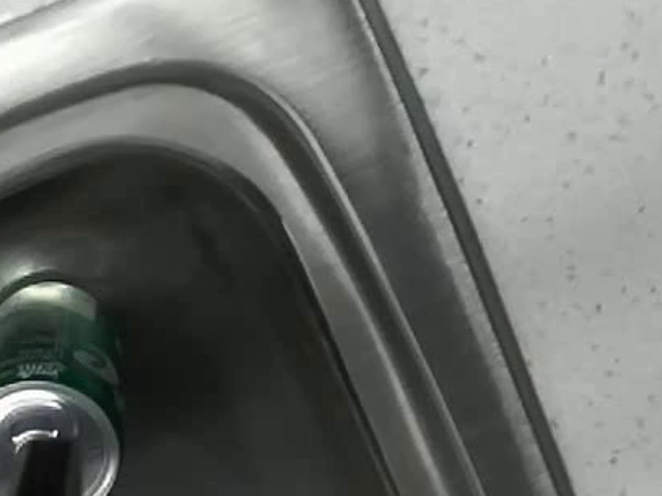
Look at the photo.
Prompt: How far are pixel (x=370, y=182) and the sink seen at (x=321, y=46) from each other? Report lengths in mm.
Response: about 42 mm

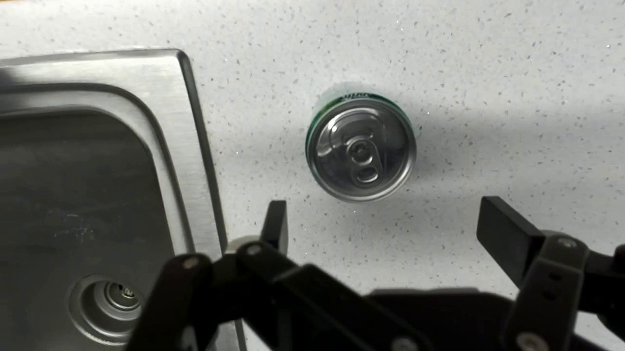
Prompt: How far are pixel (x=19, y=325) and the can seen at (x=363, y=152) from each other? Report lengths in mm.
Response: about 512 mm

